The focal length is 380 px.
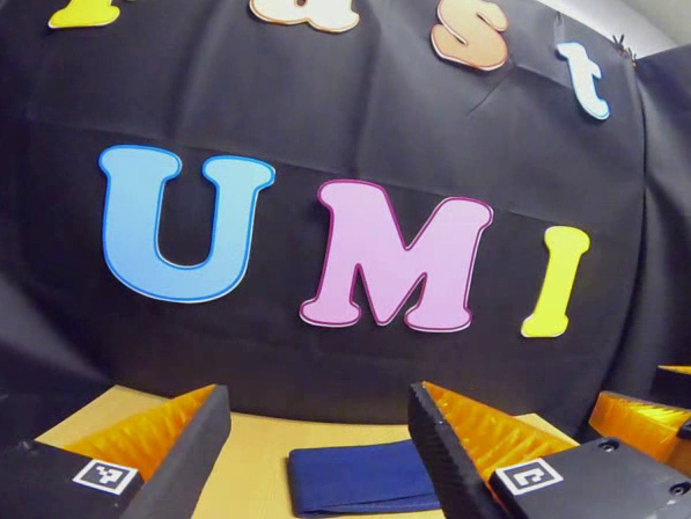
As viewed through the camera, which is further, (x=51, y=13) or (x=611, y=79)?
(x=611, y=79)

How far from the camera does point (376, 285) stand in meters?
0.686

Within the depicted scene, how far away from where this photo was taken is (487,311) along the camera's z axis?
0.737 metres

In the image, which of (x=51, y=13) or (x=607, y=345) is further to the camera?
(x=607, y=345)

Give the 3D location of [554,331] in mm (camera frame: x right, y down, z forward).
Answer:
(501, 209, 774)

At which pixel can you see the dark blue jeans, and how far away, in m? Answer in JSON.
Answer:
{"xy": [355, 477], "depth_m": 0.570}

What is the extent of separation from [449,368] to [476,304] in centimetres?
17.5

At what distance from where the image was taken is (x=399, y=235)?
0.674 metres

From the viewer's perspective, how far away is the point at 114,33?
1.749 feet

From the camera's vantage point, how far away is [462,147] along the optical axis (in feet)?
2.185

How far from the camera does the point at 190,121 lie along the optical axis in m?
0.597

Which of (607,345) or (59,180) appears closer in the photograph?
(59,180)

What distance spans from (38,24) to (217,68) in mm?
564

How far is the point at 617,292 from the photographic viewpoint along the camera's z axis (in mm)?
781

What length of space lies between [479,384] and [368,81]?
776 millimetres

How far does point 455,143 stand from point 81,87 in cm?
79.1

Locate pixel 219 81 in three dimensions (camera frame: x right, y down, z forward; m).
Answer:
(-0.237, -0.377, 0.593)

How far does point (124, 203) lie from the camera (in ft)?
1.998
